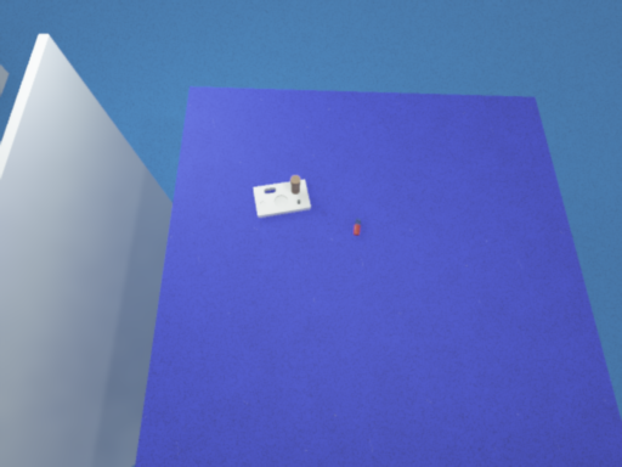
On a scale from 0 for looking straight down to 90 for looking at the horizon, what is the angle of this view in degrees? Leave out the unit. 21
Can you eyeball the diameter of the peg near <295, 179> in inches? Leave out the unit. 0.8
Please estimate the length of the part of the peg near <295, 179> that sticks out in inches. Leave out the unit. 2.0
